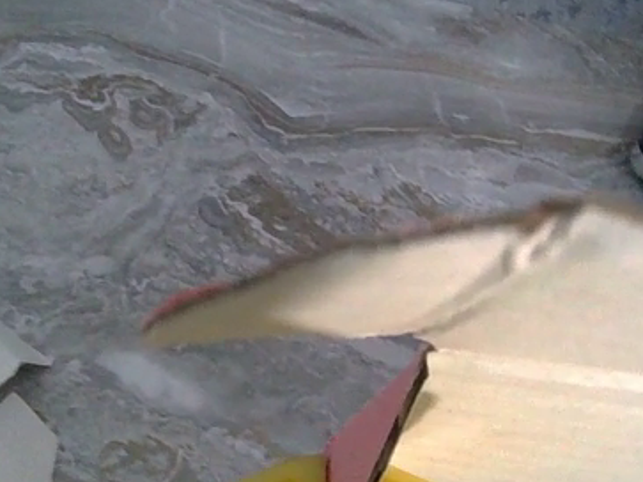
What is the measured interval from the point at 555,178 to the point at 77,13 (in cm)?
23.2

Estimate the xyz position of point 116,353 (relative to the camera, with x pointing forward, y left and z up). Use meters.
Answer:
(0.207, 0.061, -0.034)

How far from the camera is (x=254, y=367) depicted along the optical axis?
21.8 centimetres

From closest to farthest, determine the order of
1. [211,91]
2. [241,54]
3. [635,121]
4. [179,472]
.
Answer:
1. [179,472]
2. [211,91]
3. [241,54]
4. [635,121]

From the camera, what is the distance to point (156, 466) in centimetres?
19.0

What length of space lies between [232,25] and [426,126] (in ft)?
0.34

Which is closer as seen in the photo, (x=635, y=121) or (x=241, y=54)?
(x=241, y=54)

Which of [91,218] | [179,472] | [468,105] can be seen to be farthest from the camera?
[468,105]

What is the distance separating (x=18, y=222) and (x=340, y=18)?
208 millimetres

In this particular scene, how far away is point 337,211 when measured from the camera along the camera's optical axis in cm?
27.3

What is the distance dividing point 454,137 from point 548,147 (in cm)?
5.4

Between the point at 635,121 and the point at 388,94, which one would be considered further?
the point at 635,121

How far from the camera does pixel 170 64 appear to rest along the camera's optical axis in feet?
0.98

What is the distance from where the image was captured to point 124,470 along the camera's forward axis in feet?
0.61

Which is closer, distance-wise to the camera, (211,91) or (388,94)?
(211,91)

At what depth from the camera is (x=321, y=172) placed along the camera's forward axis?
28.5cm

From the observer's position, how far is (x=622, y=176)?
1.150ft

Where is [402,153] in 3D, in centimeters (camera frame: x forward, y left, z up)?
(30.9, -3.6, 3.9)

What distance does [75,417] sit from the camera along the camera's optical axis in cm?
19.2

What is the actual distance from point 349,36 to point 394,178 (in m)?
0.10

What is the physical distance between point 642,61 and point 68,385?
0.40 m

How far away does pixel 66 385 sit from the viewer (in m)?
0.20

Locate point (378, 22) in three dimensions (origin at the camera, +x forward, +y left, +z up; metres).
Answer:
(0.374, -0.031, 0.118)
